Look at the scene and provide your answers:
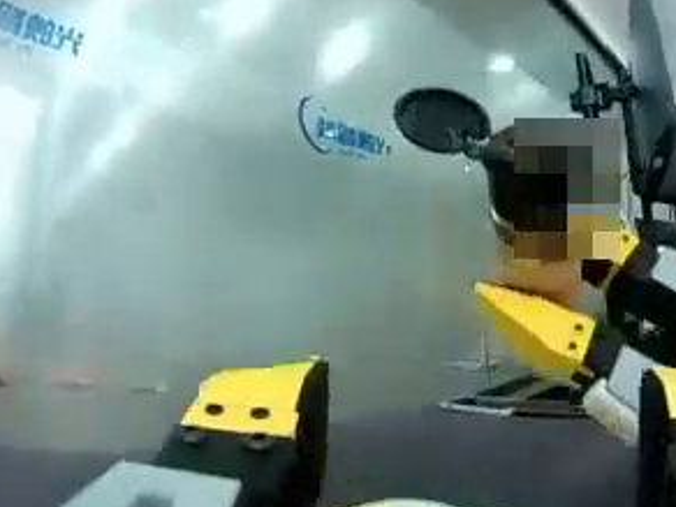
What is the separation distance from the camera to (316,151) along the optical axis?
900mm

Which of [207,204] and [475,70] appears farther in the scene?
[475,70]

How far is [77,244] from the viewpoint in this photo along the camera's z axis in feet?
1.99

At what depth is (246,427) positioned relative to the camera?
3.52 inches

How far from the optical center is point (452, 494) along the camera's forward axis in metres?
0.45

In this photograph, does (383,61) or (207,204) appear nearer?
(207,204)

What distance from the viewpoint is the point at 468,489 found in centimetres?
45.3

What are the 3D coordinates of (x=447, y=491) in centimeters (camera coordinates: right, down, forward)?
(9.6, 25.1, 45.6)

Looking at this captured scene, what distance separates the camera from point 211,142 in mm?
758

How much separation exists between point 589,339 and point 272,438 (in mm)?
144

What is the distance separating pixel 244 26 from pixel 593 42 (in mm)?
2182

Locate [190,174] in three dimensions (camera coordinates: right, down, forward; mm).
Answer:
(-233, -111, 732)

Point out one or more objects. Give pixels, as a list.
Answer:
- frosted glass wall (181,137)

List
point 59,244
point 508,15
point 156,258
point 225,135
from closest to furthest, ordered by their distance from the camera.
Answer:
point 59,244, point 156,258, point 225,135, point 508,15

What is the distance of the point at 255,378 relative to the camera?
0.11 m

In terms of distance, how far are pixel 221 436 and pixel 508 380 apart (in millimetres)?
1279

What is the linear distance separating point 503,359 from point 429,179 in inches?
20.67

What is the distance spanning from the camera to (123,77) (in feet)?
2.16
